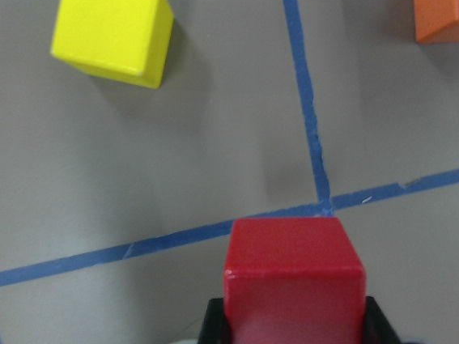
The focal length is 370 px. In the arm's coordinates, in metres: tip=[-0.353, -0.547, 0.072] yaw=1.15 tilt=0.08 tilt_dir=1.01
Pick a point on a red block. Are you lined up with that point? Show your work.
Red block: at (295, 273)
Going straight down, the gripper lands at: (290, 317)
Gap right in the image ~ -0.002 m
Gap up in the image ~ 0.030 m
Image right, in the arm's axes = (cos(yaw), sin(yaw)) = (cos(1.15), sin(1.15)) = (0.408, 0.913)
Image up, in the arm's axes = (-sin(yaw), cos(yaw)) = (-0.913, 0.408)
Move = gap right * image right + gap up * image up = -0.002 * (0.408, 0.913) + 0.030 * (-0.913, 0.408) = (-0.028, 0.010) m
Goal = tip + move = (-0.353, -0.547) + (-0.028, 0.010) = (-0.381, -0.537) m
Length of the move = sqrt((-0.028)**2 + 0.010**2) = 0.030 m
Lined up (within 0.02 m)? 0.030 >= 0.02, so no
